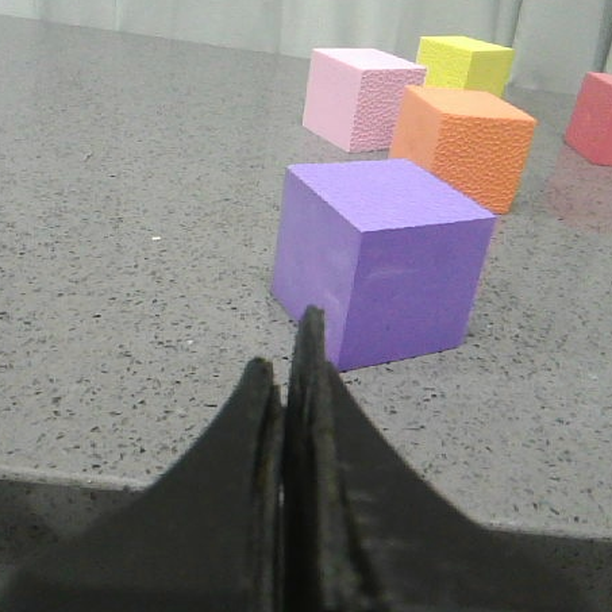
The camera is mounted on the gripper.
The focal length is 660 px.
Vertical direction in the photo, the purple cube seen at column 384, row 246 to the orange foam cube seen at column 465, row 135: up.
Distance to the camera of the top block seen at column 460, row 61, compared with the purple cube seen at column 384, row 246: farther.
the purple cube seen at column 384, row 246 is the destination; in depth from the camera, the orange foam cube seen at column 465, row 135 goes closer
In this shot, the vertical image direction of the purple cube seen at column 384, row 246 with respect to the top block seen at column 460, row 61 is down.
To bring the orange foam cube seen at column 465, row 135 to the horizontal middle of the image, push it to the left.
